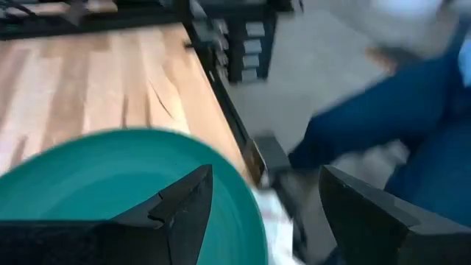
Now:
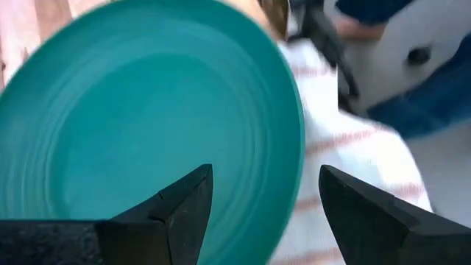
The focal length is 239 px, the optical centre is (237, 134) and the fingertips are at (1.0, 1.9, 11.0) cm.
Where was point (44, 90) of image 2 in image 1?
[46, 179]
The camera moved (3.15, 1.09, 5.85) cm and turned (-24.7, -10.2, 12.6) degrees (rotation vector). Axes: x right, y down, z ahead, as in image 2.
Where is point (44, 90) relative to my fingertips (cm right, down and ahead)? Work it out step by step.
Same point in image 1: (46, 179)
Lens distortion: small
Without the rotation = (46, 179) rotated by (24.7, 10.2, -12.6) degrees = (112, 107)
Parallax in x = 112 - 44 = 68 px
Pixels from centre = 112 - 237 = -125 px
Depth = (focal length * move right - pixels from centre * move ahead) / parallax = (239 * 3.15 - (-125) * 5.85) / 68 = (752.85 - (-731.25)) / 68 = 1484.1 / 68 = 21.8 cm
Right of the camera: about -17.9 cm
Down from the camera: about -4.1 cm
Offset = (right, down, depth) - fingertips = (-17.9, -4.1, 21.8) - (1.0, 1.9, 11.0) = (-18.9, -6.0, 10.8) cm
Is that point where the fingertips would close? no
